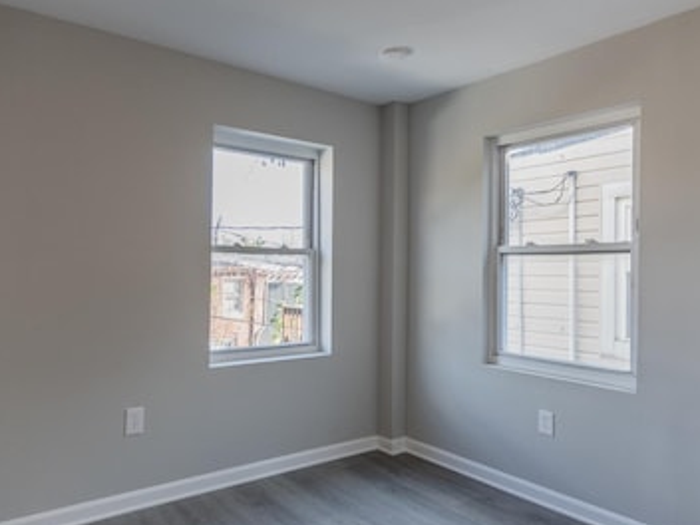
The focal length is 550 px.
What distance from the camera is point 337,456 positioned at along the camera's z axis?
3627 millimetres

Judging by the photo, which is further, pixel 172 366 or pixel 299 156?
pixel 299 156

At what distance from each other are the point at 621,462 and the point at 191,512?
2.16 meters

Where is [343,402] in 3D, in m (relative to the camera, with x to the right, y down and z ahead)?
(-0.06, 0.95, 3.70)

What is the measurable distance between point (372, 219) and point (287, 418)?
4.85 feet

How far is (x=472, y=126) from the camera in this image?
349 cm

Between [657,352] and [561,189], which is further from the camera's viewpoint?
[561,189]

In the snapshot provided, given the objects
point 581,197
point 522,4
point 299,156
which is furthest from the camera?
point 299,156

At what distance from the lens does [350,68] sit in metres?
3.23

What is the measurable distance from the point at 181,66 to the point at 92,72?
0.49 metres

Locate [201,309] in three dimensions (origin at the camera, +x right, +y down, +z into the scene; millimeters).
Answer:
(-845, 267, 3046)

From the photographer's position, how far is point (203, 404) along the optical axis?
3051 millimetres

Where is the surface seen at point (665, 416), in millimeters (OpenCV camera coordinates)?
(1439, 713, 2618)

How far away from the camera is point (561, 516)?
291 cm

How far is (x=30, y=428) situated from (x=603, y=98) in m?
3.21

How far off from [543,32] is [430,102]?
1.05 meters

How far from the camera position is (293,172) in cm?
369

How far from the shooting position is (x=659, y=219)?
2.67 m

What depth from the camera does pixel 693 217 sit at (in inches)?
101

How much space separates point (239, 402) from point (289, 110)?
1.82 m

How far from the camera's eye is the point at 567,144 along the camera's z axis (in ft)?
10.4

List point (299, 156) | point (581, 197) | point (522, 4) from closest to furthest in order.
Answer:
point (522, 4) → point (581, 197) → point (299, 156)
